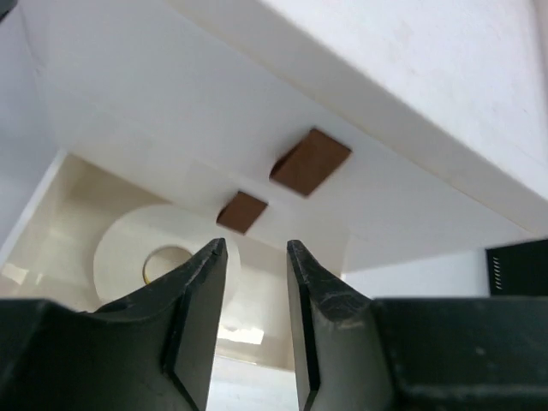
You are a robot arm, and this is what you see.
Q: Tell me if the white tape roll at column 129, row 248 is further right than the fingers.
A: No
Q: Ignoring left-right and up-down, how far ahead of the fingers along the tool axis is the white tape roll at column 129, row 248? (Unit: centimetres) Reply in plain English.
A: 7.3 centimetres ahead.
